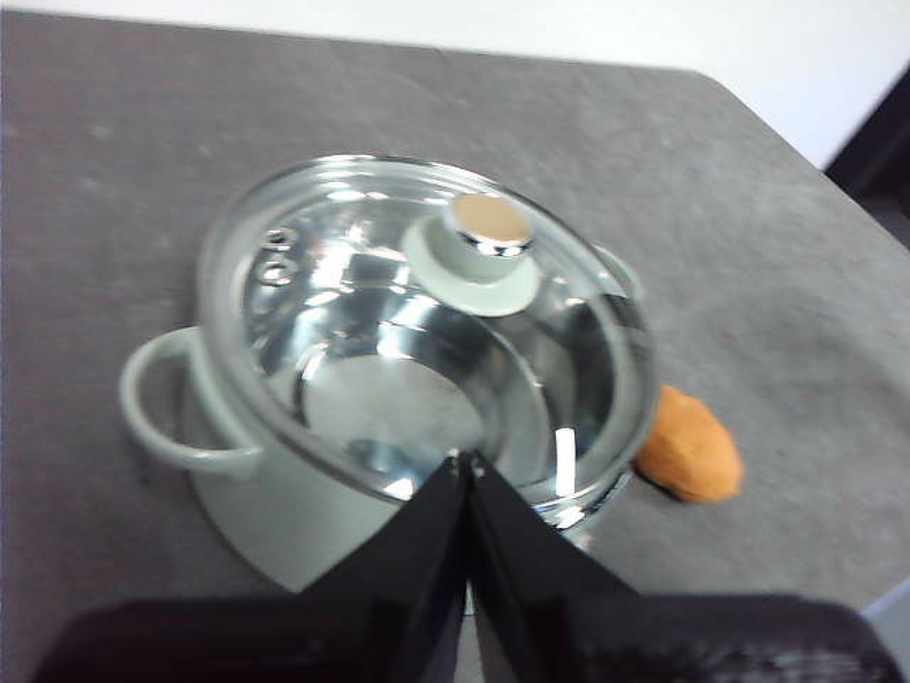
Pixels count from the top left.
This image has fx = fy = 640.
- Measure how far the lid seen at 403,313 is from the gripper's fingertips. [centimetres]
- About 30 centimeters
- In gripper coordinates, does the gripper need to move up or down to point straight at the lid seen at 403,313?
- Down
